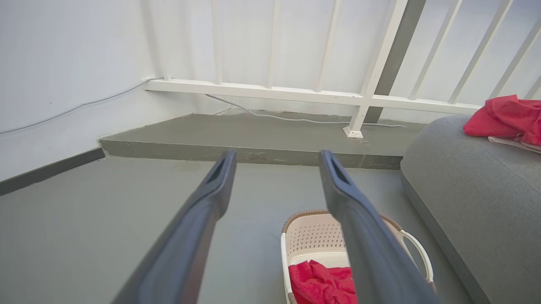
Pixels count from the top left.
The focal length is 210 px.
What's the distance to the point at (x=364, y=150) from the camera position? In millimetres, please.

845 mm or so.

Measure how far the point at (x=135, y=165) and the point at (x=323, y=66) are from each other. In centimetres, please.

Straight line: 79.4 cm.

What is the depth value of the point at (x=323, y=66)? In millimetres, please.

Maybe 757 mm.

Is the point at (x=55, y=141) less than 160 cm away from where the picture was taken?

yep

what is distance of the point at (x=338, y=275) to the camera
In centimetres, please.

About 43.9 cm.

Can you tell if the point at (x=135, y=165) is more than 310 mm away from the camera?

yep

